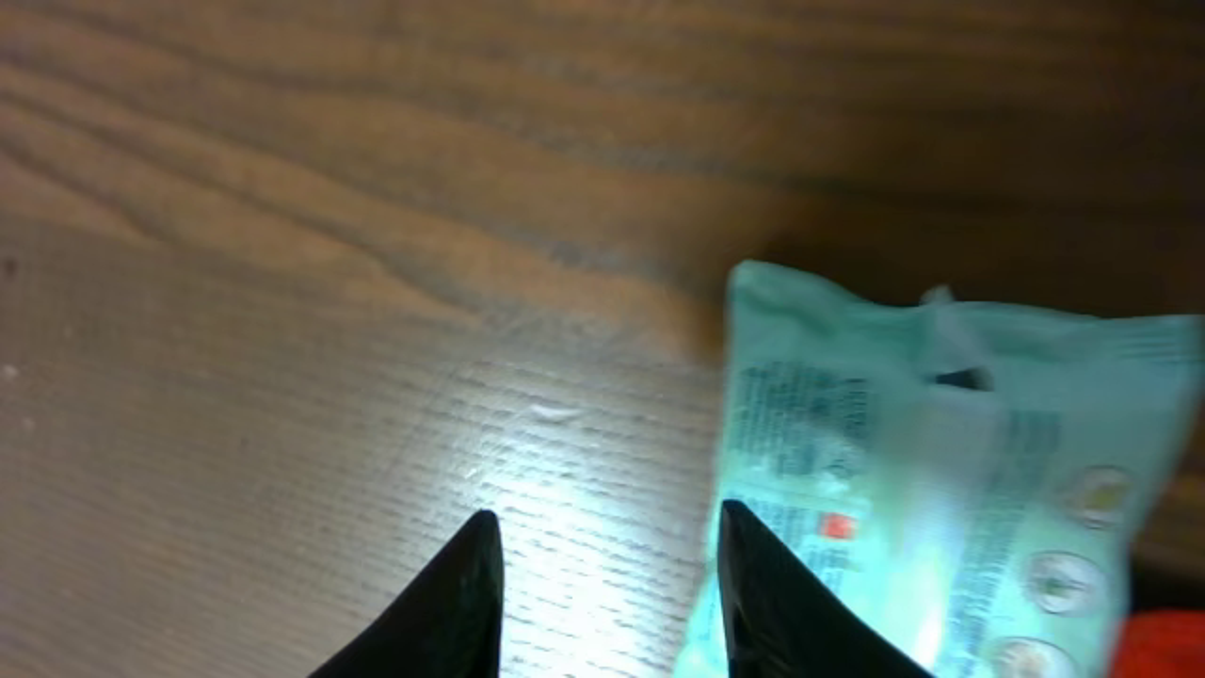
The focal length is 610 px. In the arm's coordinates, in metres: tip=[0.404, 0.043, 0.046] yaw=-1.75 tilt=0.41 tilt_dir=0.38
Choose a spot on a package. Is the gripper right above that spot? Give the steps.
Package: pixel (955, 432)
Spot straight below the gripper: (649, 459)
Offset right in the picture: about 0.064 m
Offset up in the picture: about 0.014 m
Picture right, in the arm's axes = (cos(yaw), sin(yaw)) = (cos(-1.75), sin(-1.75)) = (-0.178, -0.984)
Picture up, in the arm's axes = (-sin(yaw), cos(yaw)) = (0.984, -0.178)
Move = offset right * picture right + offset up * picture up = 0.064 * (-0.178, -0.984) + 0.014 * (0.984, -0.178) = (0.002, -0.065) m
New position = tip + move = (0.404, 0.043) + (0.002, -0.065) = (0.406, -0.022) m
Distance to move = sqrt(0.002^2 + (-0.065)^2) = 0.065 m
Lined up (within 0.02 m)? 0.065 >= 0.02, so no
